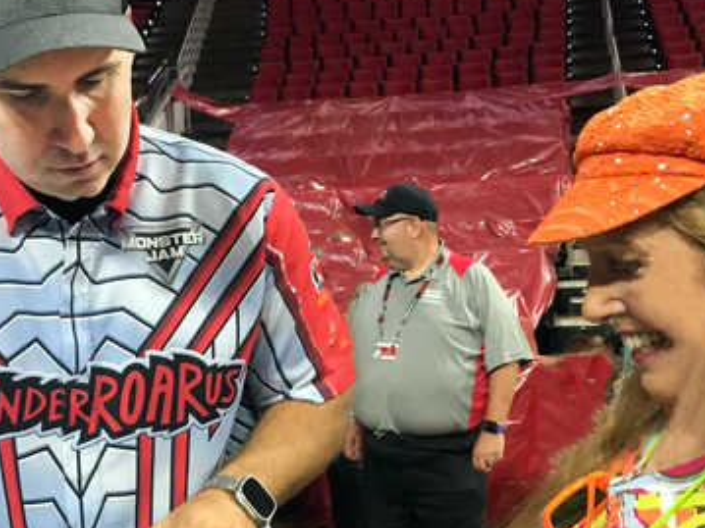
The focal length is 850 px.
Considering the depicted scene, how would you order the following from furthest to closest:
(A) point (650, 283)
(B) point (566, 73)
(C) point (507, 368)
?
1. (B) point (566, 73)
2. (C) point (507, 368)
3. (A) point (650, 283)

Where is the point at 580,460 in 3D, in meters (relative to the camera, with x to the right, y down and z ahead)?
(0.32, 0.28, 1.21)

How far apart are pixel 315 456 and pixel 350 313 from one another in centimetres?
251

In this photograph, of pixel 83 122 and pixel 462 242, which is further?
pixel 462 242

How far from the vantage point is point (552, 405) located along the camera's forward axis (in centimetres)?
462

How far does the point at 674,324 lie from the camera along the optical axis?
0.93 metres

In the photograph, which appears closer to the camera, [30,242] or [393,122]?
[30,242]

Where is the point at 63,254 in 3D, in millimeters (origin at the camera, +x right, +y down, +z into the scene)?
(-397, -14, 1144)

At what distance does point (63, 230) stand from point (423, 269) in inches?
100

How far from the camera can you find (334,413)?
128 cm

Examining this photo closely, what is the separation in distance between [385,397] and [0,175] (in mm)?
2484

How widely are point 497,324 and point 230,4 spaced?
40.8 feet

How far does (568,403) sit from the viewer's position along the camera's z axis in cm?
462

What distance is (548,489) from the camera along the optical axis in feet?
4.08

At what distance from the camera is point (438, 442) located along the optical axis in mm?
3439

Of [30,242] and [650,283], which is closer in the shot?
[650,283]

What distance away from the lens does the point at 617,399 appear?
121 centimetres

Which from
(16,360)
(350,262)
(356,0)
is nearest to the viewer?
(16,360)

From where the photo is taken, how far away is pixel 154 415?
44.8 inches

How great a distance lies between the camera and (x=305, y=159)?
7946 millimetres

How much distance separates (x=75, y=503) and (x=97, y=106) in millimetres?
528

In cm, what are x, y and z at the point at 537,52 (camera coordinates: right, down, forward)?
(224, -258, 1080)

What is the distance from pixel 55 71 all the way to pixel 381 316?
2662 mm
